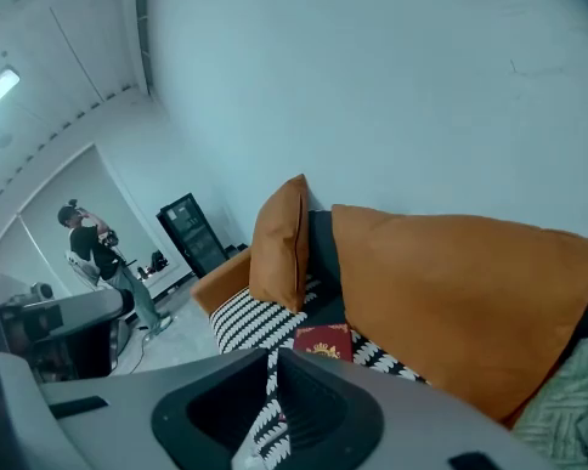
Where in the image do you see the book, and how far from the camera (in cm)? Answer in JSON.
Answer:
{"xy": [324, 341], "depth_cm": 46.3}

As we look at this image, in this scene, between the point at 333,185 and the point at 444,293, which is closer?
the point at 444,293

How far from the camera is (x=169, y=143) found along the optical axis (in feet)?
6.621

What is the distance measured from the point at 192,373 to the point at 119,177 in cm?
288.8

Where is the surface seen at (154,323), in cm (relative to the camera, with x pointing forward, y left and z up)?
(152.0, 149.6, -92.1)

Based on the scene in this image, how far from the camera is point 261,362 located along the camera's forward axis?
0.281 feet

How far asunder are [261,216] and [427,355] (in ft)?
2.464

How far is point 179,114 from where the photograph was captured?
1.532 meters

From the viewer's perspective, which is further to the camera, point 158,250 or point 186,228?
point 158,250

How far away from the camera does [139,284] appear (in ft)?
5.008

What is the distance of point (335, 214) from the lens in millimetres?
471

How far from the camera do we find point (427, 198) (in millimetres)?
398

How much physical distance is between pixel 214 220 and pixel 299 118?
2.118 meters

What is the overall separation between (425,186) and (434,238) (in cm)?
19.5

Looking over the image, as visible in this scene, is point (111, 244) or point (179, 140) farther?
point (179, 140)

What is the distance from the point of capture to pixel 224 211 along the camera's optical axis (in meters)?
2.390

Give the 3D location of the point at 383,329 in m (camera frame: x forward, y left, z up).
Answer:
(0.384, -0.217, -0.219)

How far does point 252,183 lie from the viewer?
1.166 metres
